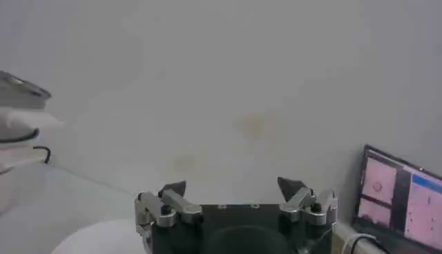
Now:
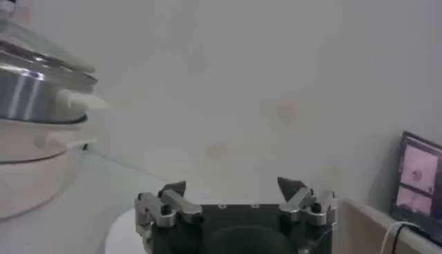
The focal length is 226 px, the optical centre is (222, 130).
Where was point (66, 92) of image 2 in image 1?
[5, 112]
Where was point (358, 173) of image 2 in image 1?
[324, 185]
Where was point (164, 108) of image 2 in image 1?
[131, 121]
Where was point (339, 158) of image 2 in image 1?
[305, 170]
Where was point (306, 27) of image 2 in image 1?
[272, 44]
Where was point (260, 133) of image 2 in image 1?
[228, 146]
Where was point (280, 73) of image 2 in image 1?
[246, 88]
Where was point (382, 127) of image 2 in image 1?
[345, 140]
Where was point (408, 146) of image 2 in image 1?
[369, 159]
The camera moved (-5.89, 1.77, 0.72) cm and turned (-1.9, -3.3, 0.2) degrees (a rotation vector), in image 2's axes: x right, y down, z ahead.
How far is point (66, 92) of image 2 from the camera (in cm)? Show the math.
Same point in image 1: (5, 112)
Lens distortion: small
With the camera's turn undone = (5, 112) rotated by (1.9, 3.3, -0.2) degrees = (28, 106)
Disparity in x = 28 - 66 = -38 px
Pixels from centre = 28 - 222 = -194 px
Depth = (focal length × move right - pixels from centre × move ahead) / disparity = (226 × (-5.89) - (-194) × 0.72) / (-38) = (-1331.14 - (-139.68)) / (-38) = -1191.46 / (-38) = 31.4 cm
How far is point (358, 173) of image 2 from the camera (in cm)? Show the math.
Same point in image 1: (324, 185)
Lens distortion: small
With the camera's turn undone = (324, 185) rotated by (1.9, 3.3, -0.2) degrees = (339, 178)
Disparity in x = 339 - 358 = -19 px
Pixels from centre = 339 - 222 = 117 px
Depth = (focal length × move right - pixels from centre × move ahead) / disparity = (226 × (-5.89) - 117 × 0.72) / (-19) = (-1331.14 - 84.24) / (-19) = -1415.38 / (-19) = 74.5 cm
